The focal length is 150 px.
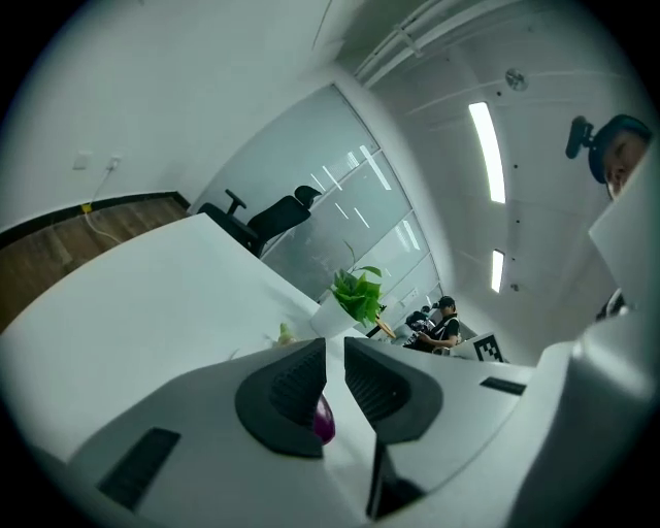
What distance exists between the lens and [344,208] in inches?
78.25

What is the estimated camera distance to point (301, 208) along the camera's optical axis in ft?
4.096

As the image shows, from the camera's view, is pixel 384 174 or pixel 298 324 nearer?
pixel 298 324

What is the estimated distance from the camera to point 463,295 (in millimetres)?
3419

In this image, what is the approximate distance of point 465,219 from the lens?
2.391 meters

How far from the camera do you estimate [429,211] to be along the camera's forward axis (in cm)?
238.1

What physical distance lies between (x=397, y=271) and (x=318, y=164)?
219.3 cm

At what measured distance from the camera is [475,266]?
2891mm

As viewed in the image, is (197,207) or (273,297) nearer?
(273,297)

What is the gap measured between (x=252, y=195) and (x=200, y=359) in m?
1.869

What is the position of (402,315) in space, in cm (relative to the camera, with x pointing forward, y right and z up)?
(337.1, 167.2, -123.3)

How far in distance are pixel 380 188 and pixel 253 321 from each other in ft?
7.356

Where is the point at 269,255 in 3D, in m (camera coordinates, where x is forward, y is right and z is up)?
(1.962, -0.811, 0.098)

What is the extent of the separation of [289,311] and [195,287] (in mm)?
207

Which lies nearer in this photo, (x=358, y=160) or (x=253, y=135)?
(x=253, y=135)

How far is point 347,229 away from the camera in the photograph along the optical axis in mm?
2115

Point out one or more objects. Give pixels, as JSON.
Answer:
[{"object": "eggplant", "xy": [324, 421]}]

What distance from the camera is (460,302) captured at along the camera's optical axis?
3384mm
